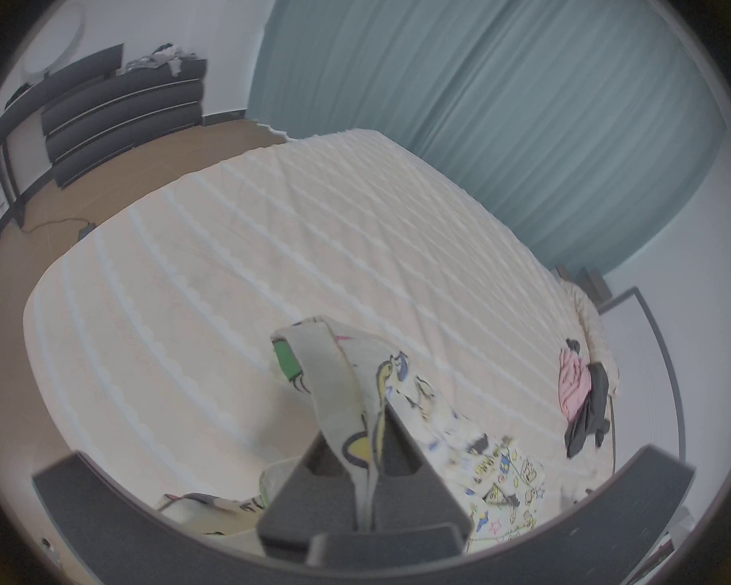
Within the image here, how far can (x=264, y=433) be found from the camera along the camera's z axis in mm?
185

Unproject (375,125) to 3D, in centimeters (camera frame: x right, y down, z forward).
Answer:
(7.1, -112.8, 115.1)

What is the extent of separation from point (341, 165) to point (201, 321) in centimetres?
55.3

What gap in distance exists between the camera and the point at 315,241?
356 mm

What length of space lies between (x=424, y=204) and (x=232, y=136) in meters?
1.644

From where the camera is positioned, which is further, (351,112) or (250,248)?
(351,112)

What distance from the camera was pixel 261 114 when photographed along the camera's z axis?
132.8 centimetres

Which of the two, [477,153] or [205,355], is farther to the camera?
[477,153]

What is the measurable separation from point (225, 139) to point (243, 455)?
190.8 centimetres

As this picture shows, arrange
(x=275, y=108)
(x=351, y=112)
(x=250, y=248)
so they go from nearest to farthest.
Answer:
1. (x=250, y=248)
2. (x=351, y=112)
3. (x=275, y=108)

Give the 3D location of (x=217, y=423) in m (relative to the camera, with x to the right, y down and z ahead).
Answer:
(-0.158, 0.141, 0.169)

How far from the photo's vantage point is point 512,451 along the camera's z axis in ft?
0.915

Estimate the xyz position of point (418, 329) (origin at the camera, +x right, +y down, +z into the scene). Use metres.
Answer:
(0.092, 0.064, 0.346)

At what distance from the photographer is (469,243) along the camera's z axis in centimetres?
62.6

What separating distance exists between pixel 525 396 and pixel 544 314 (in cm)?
44.4

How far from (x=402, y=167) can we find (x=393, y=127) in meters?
0.687

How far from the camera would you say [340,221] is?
41.3 centimetres

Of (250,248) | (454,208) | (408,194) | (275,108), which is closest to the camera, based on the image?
(250,248)

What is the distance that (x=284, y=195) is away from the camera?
0.388m

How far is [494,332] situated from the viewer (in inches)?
17.27

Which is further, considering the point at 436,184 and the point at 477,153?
the point at 477,153

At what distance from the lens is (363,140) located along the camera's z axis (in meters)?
0.777

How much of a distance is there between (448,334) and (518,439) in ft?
0.922
